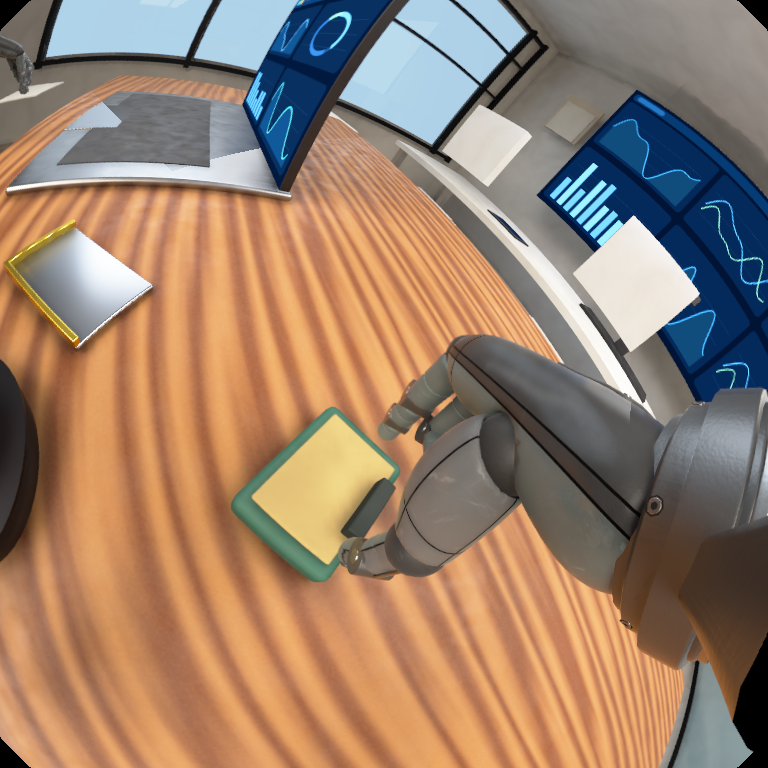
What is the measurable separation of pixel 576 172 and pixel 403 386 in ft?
9.612

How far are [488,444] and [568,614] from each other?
0.448 m

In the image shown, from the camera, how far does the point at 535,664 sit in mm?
239

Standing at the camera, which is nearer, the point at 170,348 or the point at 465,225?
the point at 170,348

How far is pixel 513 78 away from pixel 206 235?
14.806 ft

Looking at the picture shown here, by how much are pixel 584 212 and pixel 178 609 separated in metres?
3.050

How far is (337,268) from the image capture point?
17.81 inches

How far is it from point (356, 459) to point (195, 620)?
0.181 metres

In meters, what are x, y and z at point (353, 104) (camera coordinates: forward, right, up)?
(2.356, -0.318, 2.914)

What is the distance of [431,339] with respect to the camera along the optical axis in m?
0.477

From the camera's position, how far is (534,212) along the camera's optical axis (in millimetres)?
2966

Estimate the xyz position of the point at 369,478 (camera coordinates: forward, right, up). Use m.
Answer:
(0.249, -0.012, -0.077)

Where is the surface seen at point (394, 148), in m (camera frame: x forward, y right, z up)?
(3.055, 0.127, 2.840)

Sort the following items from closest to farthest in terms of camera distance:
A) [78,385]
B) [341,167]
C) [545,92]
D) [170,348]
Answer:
[78,385] < [170,348] < [341,167] < [545,92]

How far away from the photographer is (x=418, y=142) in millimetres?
2980

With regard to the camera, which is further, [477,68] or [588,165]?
[477,68]

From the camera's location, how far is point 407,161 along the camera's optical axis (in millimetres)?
3295

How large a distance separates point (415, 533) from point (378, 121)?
12.459 feet

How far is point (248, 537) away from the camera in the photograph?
200 mm

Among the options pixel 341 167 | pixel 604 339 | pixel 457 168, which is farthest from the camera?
pixel 457 168

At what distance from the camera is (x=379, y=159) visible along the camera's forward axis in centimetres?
112.8

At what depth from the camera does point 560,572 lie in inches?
13.62

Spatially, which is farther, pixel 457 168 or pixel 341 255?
pixel 457 168
